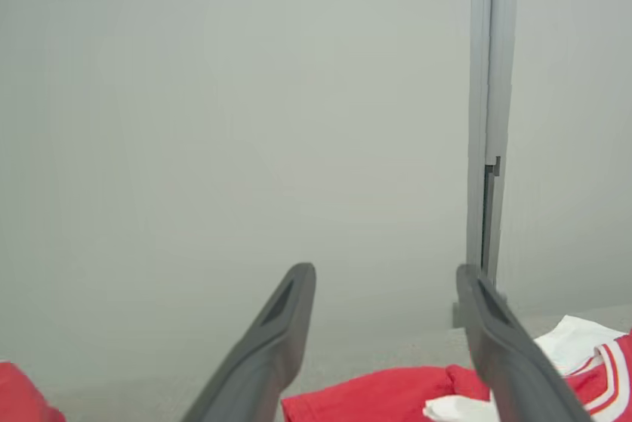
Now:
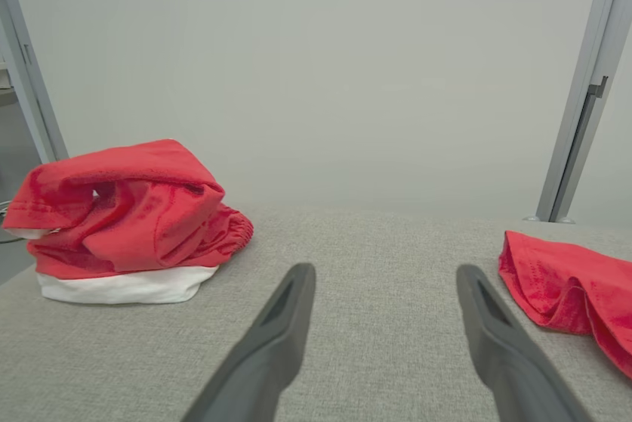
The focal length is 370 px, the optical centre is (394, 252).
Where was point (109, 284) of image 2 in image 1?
out of view
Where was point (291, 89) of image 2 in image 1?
[177, 221]
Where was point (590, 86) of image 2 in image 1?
[486, 167]
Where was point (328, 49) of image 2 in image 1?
[210, 175]
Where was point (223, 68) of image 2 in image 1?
[93, 212]
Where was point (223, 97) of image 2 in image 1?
[99, 242]
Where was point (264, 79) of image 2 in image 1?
[144, 216]
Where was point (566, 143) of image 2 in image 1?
[477, 222]
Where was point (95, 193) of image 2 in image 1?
out of view
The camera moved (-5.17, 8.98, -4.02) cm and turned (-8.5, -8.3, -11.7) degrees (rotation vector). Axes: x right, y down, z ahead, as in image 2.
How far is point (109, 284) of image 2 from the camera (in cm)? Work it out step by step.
Same point in image 1: out of view, so can't triangulate
Depth by eye ≈ 25.6 cm
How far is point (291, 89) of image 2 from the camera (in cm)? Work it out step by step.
Same point in image 1: (177, 221)
Lens distortion: small
With the camera's turn undone = (177, 221) rotated by (8.5, 8.3, 11.7) degrees = (254, 132)
Parallax in y = 132 - 89 = 43 px
Pixels from centre = 132 - 252 = -120 px
Depth = (focal length * move down - pixels from centre * move ahead) / parallax = (370 * 8.98 - (-120) * (-4.02)) / 43 = (3322.6 - 482.4) / 43 = 2840.2 / 43 = 66.1 cm
